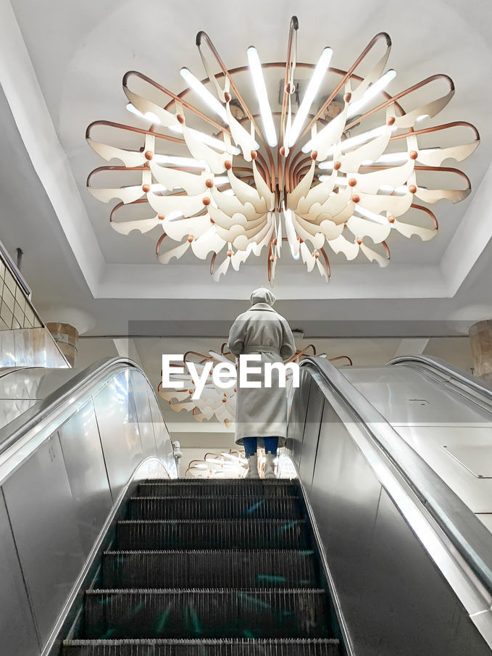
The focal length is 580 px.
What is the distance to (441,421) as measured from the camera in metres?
3.09

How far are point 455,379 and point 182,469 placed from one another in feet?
47.6

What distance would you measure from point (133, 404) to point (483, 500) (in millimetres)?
3410

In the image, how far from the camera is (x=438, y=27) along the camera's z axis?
5.06 metres

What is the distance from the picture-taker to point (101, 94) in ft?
18.4

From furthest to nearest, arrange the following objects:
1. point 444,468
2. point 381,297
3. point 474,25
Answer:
point 381,297 → point 474,25 → point 444,468

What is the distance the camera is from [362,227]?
4.65m

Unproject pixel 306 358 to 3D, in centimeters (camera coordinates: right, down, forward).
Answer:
(48, 25, 461)

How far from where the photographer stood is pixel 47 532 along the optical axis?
2.23 m

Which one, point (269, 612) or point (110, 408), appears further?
point (110, 408)

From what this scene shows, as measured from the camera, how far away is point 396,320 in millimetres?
8703

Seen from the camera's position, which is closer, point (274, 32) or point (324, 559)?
point (324, 559)

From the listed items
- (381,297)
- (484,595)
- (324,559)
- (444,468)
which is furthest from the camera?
(381,297)

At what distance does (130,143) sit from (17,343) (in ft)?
7.67

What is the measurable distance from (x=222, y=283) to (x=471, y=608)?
7.29 m

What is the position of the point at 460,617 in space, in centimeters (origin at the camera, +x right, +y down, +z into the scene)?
(45, 61, 120)

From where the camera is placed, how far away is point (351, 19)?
5.00 m

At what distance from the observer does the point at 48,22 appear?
4.92 meters

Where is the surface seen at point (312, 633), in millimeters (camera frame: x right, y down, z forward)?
(282, 1290, 2388)

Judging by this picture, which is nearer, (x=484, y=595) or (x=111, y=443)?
(x=484, y=595)

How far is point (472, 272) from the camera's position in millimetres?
7309

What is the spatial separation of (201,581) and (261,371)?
2.90 metres

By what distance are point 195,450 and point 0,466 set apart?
50.0 feet
